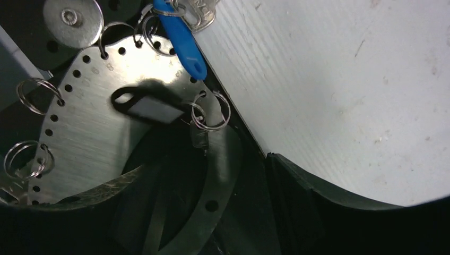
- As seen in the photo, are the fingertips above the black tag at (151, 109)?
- No
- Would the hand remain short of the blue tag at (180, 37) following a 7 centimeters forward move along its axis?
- No
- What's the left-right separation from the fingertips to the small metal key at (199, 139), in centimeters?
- Left: 1.2 centimeters
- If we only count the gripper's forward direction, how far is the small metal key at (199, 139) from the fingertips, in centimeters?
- 0.5 centimeters
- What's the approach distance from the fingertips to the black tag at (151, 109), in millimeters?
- 15 millimeters
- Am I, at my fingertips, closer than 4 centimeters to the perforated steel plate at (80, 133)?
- No
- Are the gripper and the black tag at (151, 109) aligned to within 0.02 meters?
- No
